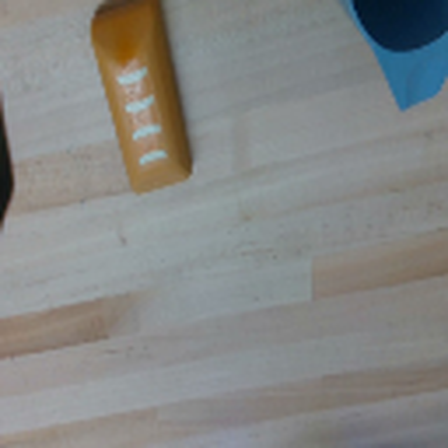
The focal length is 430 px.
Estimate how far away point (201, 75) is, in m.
0.318
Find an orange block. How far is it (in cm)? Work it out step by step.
Location: (141, 92)
Endpoints: (111, 99), (176, 86)
Size in the image = √((176 - 111)² + (99 - 86)²) = 66 px
Actual size ≈ 4.5 cm
Depth = focal length · actual size / size in the image = 430 · 4.5 / 66 = 29.3 cm
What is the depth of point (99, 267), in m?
0.379
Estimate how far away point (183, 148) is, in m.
0.320
